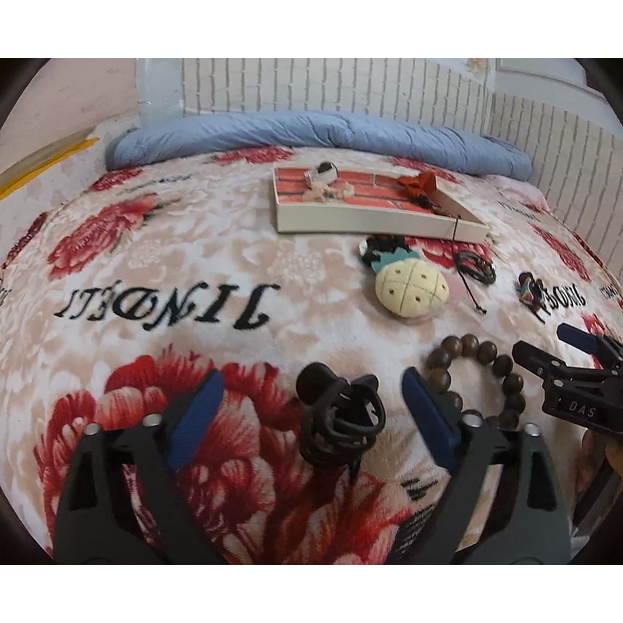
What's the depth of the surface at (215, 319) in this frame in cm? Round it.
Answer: 18 cm
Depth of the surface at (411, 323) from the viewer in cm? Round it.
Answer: 19 cm
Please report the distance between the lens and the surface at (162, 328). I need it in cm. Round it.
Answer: 17 cm
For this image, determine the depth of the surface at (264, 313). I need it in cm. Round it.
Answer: 19 cm
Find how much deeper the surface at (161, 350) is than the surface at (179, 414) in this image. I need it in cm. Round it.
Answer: 8 cm
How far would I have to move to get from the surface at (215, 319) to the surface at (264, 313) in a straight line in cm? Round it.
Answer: 4 cm
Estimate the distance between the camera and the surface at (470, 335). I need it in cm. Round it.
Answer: 17 cm
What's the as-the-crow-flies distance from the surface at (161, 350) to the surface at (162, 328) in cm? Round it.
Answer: 2 cm
